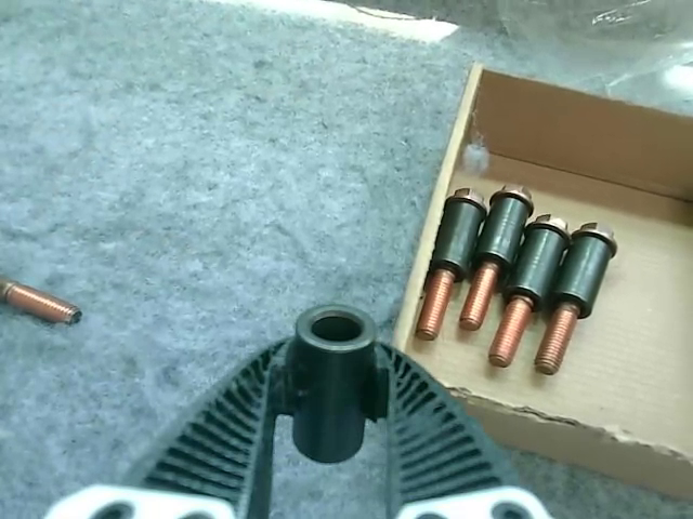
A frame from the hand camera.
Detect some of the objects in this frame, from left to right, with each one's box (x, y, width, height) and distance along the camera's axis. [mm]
- copper bolt: [0, 278, 81, 46]; 197 mm
- cardboard box: [394, 65, 299, 432]; 194 mm
- copper bolt: [416, 269, 39, 72]; 206 mm
- copper bolt: [459, 262, 41, 69]; 206 mm
- copper bolt: [488, 296, 46, 72]; 201 mm
- clear plastic bag: [498, 0, 195, 97]; 321 mm
- copper bolt: [535, 303, 45, 72]; 193 mm

